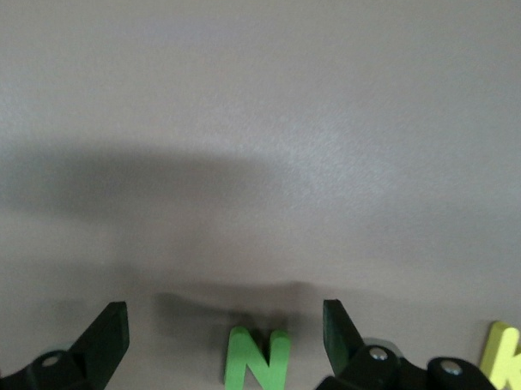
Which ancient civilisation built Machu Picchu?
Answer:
Machu Picchu was built by the Inca.
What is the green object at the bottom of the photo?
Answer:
A letter N
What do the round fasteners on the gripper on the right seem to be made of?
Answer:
They seem to be made of metal.
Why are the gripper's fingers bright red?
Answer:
The gripper's fingers aren't red; they are black.
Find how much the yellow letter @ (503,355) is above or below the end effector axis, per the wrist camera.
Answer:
2.7 cm down
